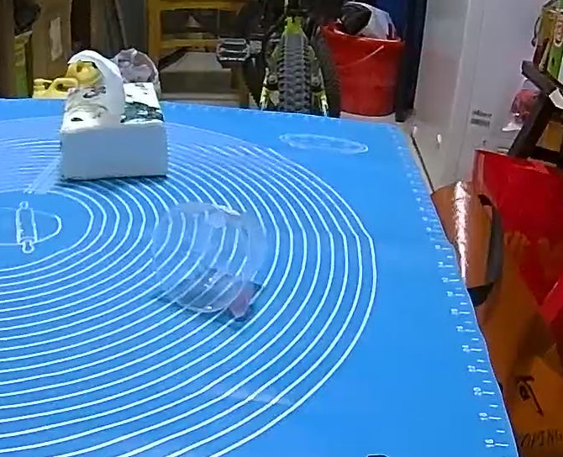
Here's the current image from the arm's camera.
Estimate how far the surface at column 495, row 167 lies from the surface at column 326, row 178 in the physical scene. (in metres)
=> Approx. 0.72 m
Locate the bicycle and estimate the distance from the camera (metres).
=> column 288, row 5, 1.29 m
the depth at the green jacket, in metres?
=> I don't see any green jacket in this image.
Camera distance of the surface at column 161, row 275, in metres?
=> Approx. 0.40 m
